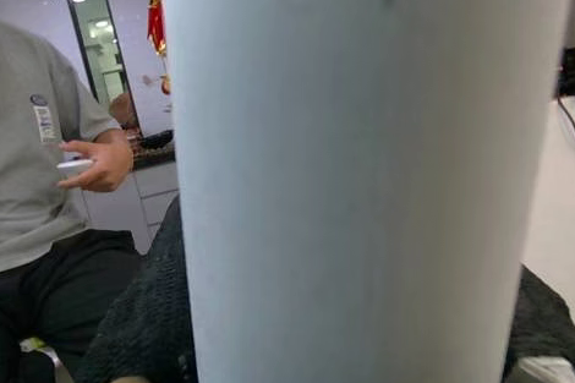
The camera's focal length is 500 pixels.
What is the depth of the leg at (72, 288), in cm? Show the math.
Actual size ≈ 23.6 cm
Edges: (42, 338), (108, 232)
Size in the image = √((108 - 42)² + (338 - 232)²) = 125 px
Distance = focal length · actual size / size in the image = 500 · 23.6 / 125 = 94.4 cm
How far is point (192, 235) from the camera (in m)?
0.064
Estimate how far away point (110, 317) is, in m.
0.068
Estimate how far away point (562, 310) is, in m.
0.074
